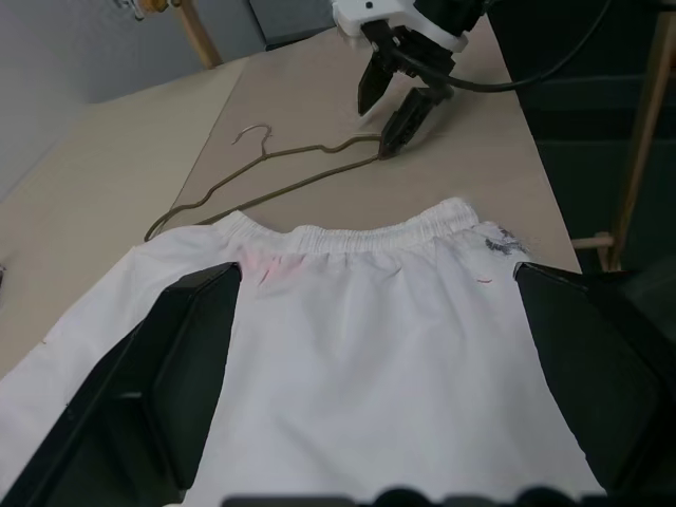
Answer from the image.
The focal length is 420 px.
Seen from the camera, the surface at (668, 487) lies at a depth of 6 cm.
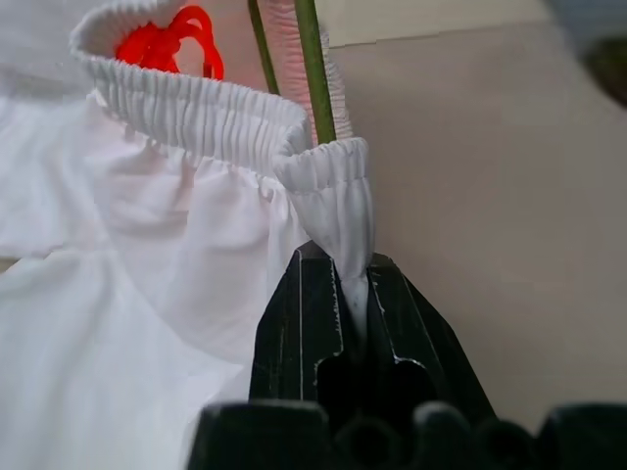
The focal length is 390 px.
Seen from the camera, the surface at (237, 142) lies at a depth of 11 cm.
